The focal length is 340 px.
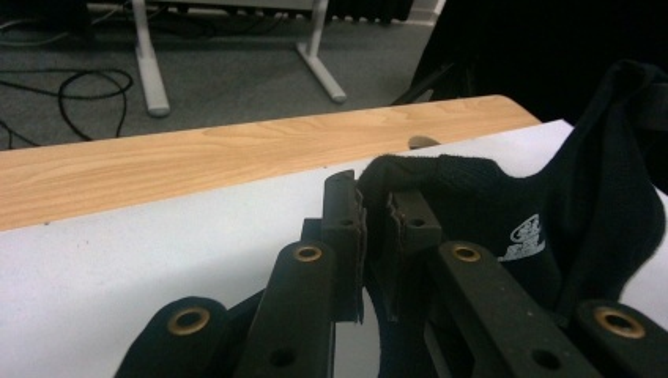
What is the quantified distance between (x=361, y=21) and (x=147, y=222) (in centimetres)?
243.7

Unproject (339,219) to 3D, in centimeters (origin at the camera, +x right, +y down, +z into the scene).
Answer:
(0.1, 0.7, 8.4)

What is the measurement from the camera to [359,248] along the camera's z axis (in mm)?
84

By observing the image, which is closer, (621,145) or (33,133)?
(621,145)

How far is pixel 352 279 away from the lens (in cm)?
8.4

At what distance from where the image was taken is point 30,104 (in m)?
1.123

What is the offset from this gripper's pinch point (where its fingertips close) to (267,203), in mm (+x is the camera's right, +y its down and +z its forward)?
(-61, 4, 147)

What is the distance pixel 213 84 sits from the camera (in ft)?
4.741

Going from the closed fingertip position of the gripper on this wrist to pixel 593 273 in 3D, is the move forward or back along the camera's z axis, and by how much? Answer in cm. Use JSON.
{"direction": "forward", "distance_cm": 2.7}

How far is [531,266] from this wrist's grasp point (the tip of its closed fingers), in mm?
84

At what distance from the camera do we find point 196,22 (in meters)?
1.772

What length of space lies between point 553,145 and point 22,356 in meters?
0.525

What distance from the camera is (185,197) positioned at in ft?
0.814

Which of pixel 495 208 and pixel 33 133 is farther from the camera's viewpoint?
pixel 33 133

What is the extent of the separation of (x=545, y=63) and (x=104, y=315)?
110.3 cm

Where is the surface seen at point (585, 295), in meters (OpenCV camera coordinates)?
(0.105, 0.044, 0.142)

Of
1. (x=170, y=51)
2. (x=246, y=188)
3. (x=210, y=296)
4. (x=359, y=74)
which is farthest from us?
(x=359, y=74)

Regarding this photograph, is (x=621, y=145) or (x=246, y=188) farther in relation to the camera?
(x=246, y=188)

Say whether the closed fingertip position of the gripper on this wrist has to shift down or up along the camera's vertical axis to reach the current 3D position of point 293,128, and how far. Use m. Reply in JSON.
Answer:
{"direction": "up", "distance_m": 0.073}

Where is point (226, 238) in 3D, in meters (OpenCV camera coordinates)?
(-0.073, 0.033, 0.232)

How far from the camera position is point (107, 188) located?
262 millimetres

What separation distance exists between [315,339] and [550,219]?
0.425ft

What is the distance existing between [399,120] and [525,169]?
0.154 meters

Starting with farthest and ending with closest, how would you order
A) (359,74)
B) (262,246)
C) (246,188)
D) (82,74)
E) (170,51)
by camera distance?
(359,74) > (170,51) > (82,74) > (246,188) > (262,246)

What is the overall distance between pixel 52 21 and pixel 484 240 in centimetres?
176.0

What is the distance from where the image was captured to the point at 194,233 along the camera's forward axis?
229 millimetres

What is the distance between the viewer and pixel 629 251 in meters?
0.130
